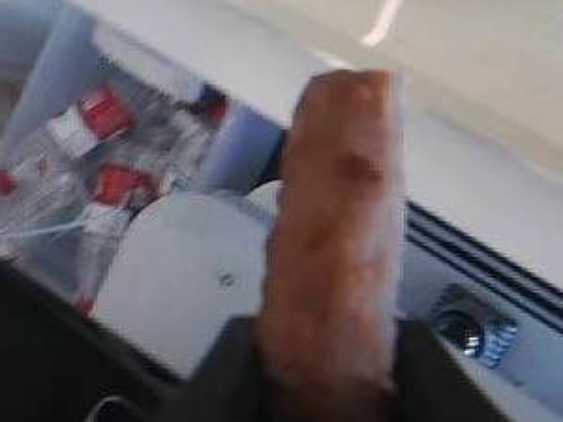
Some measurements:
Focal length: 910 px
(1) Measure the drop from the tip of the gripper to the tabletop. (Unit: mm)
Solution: 238
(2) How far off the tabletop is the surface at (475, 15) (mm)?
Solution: 0
